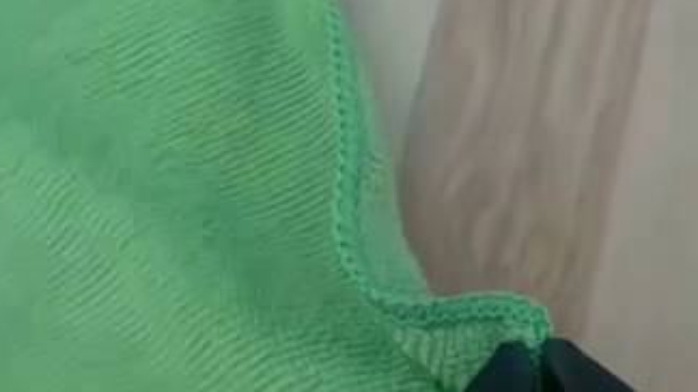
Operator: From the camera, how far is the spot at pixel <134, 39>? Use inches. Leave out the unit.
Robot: 6.2
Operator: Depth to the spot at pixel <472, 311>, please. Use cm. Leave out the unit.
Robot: 12.4
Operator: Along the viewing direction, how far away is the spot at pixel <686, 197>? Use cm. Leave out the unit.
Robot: 14.6
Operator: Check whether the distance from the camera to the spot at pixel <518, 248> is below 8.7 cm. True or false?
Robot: False
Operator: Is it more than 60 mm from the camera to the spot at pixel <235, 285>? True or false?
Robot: True
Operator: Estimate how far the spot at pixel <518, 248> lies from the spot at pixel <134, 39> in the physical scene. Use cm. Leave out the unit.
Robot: 9.3
